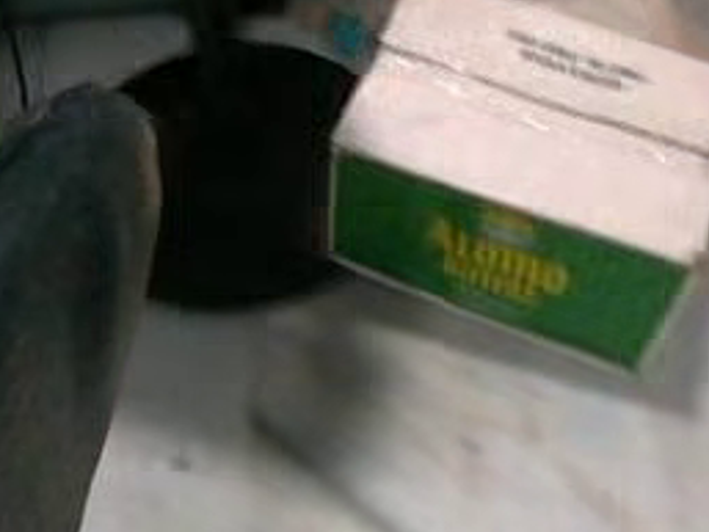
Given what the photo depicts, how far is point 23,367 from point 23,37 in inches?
42.42

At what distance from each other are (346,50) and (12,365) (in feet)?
3.353

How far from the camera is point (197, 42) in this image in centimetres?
86.1

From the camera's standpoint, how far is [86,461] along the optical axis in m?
0.088

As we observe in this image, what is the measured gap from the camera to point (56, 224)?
0.257 ft

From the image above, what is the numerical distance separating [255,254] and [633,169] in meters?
0.323

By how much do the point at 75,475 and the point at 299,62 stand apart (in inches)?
38.38

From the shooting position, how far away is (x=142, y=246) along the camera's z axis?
9.5cm

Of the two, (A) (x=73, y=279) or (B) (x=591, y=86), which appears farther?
(B) (x=591, y=86)

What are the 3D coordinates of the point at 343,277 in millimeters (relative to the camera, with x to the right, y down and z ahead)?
(-8, 8, 938)

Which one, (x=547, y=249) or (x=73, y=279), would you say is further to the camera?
(x=547, y=249)

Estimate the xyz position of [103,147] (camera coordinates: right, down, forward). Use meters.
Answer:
(-0.020, -0.009, 0.089)

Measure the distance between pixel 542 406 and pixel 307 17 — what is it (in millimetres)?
455

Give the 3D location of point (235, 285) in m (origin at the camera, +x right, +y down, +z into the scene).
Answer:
(-0.095, 0.014, 0.926)

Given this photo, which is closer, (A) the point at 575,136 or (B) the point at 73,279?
(B) the point at 73,279

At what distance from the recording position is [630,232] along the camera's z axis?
0.766m

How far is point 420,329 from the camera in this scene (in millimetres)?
916

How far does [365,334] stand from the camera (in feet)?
3.000

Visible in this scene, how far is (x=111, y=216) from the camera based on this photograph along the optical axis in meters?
0.087

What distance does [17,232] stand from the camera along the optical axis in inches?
2.97

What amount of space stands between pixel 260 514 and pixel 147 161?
0.775 m
